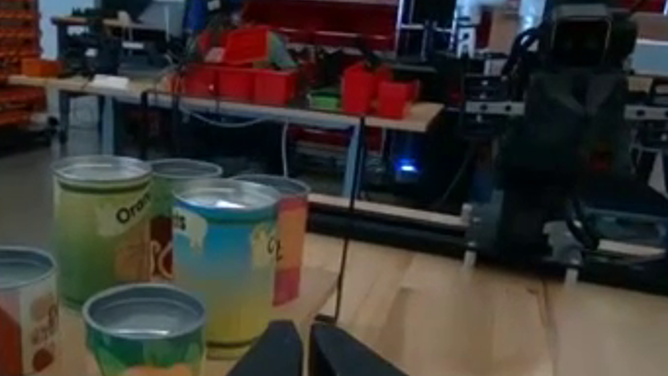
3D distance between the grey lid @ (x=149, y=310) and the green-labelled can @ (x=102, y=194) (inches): 4.1
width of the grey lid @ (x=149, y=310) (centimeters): 2.9
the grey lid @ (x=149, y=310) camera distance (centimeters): 35.0
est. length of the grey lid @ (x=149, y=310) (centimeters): 6.4
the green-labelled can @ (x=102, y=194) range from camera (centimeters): 41.6
